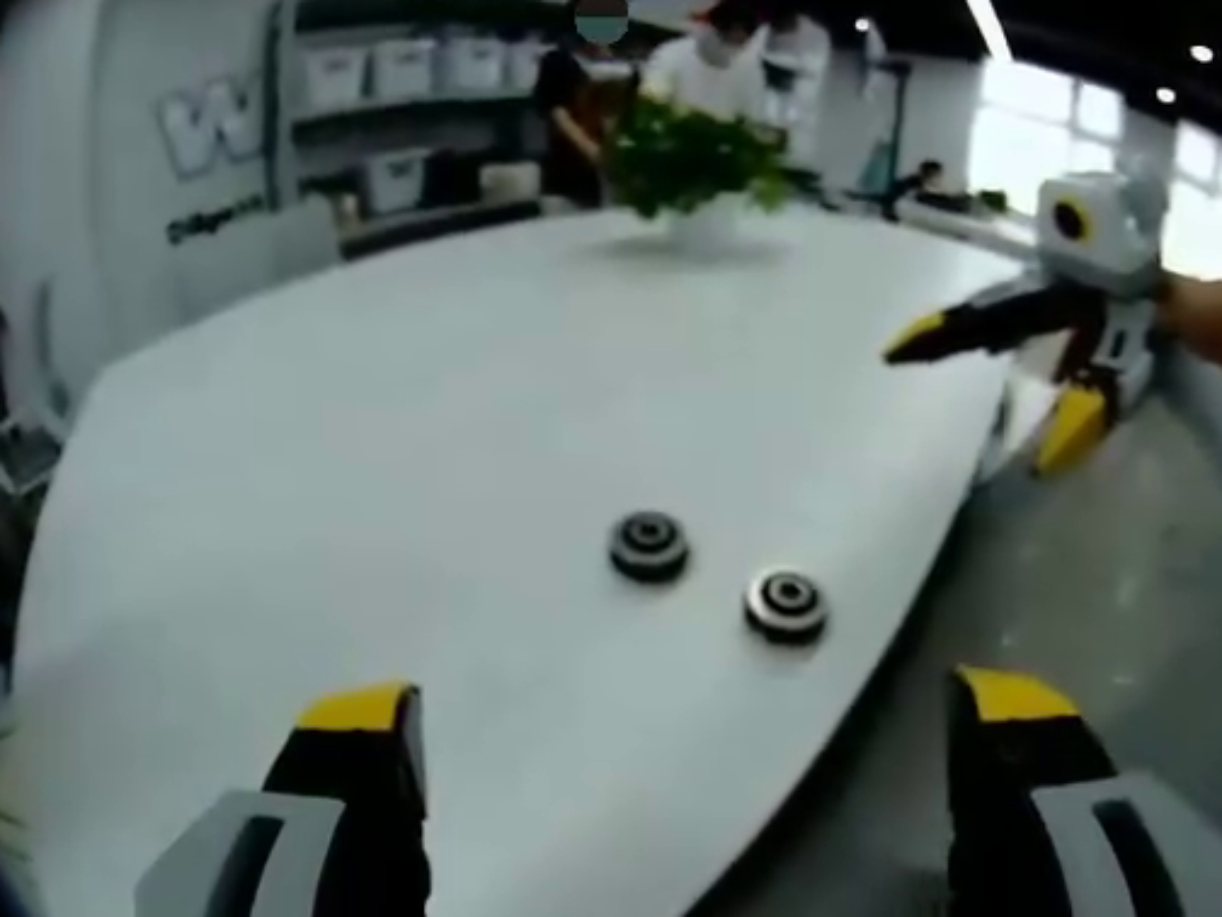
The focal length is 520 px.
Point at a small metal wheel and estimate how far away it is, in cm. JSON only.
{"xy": [648, 549], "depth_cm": 27.0}
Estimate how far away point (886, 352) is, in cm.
29.6
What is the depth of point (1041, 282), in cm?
24.4
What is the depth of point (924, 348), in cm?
28.5
